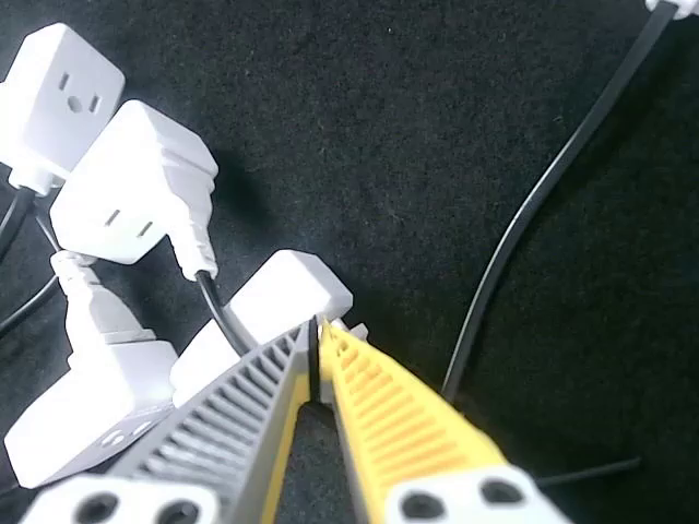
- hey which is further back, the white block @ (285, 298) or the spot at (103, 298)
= spot at (103, 298)
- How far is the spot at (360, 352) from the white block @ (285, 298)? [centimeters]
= 2.6
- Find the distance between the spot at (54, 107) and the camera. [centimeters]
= 15.8
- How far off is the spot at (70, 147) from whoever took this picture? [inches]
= 6.4
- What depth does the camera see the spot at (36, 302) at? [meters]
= 0.177
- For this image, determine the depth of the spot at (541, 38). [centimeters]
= 15.0
